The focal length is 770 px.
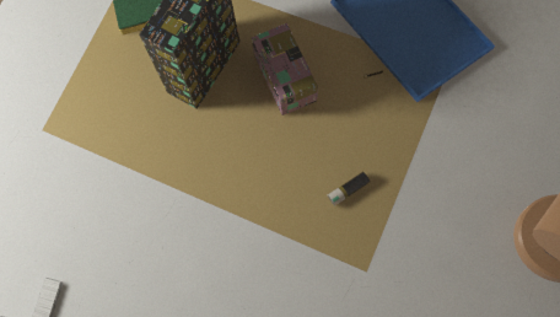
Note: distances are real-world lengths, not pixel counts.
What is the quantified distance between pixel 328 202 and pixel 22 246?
0.519 m

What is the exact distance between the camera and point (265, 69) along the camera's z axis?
4.160ft

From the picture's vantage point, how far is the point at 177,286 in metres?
1.245

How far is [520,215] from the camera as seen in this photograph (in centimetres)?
124.7

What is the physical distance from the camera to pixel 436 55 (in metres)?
1.338

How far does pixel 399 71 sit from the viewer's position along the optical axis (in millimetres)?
1332

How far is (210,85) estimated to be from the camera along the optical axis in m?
1.333

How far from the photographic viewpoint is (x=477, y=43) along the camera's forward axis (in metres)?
1.341

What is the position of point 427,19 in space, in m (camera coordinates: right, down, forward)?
(0.256, -0.243, 1.358)

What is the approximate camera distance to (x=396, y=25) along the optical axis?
1357 millimetres

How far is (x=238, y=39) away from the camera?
135.0cm

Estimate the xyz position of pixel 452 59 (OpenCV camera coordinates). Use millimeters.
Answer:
(292, -169, 1335)

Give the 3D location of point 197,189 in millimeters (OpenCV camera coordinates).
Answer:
(-140, 53, 1290)
